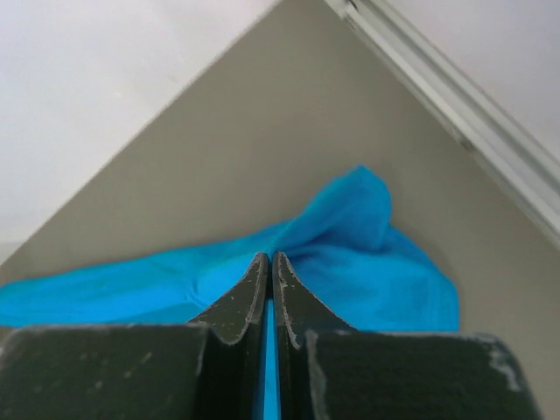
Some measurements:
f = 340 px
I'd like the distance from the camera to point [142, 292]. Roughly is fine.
About 43 cm
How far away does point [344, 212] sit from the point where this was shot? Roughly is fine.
About 34 cm
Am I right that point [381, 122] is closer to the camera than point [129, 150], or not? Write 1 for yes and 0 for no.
1
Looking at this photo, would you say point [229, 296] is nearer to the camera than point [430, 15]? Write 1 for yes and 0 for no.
1
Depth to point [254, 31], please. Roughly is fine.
About 45 cm
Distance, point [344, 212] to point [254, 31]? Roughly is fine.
About 29 cm
